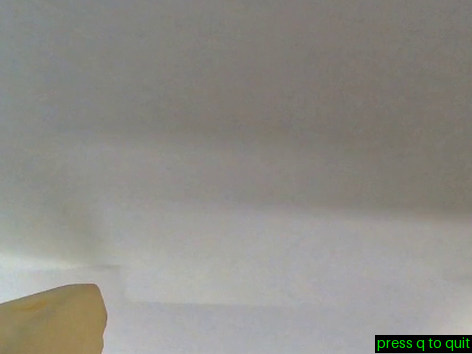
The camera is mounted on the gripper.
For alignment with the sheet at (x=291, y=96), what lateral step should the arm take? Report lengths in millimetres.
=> left by 2 mm
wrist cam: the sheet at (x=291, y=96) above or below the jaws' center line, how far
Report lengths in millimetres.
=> up by 45 mm
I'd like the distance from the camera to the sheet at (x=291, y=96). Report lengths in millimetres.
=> about 79 mm
